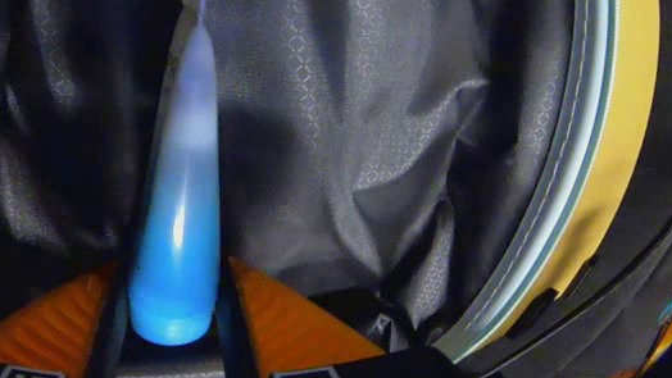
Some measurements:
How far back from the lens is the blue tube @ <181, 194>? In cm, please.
11.0 centimetres, roughly.

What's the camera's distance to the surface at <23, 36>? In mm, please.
89 millimetres from the camera.

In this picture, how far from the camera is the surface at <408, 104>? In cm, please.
The depth is 17.2 centimetres.

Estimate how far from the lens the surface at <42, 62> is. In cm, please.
Maybe 9.7 centimetres.

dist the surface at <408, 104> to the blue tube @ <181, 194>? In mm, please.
It comes to 106 millimetres.

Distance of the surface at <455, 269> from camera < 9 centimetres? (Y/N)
N

